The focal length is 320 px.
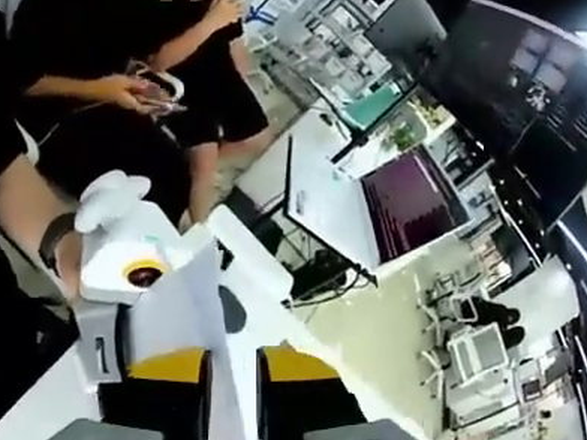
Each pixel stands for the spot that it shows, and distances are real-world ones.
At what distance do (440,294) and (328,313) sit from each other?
255.7 centimetres

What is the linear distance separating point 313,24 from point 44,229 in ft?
16.691

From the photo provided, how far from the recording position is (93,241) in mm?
161

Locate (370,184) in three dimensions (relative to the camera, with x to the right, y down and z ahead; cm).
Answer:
(21.9, -9.6, 86.7)

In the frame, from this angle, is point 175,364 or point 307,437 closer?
point 307,437

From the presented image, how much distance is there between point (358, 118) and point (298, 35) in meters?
3.815

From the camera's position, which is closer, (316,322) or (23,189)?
(23,189)

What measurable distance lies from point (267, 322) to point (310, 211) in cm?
22.7

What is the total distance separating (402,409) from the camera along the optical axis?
229.6 cm

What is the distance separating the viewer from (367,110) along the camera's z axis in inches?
53.92

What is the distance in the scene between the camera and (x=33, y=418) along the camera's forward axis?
0.646ft

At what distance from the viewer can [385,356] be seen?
2513mm

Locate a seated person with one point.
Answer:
[135, 23]

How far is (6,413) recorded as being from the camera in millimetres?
175

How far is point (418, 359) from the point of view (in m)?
2.947

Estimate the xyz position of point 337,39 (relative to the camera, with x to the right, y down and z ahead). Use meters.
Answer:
(0.783, -2.706, 4.219)

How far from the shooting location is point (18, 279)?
0.346m

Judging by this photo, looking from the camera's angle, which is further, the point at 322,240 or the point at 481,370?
the point at 481,370
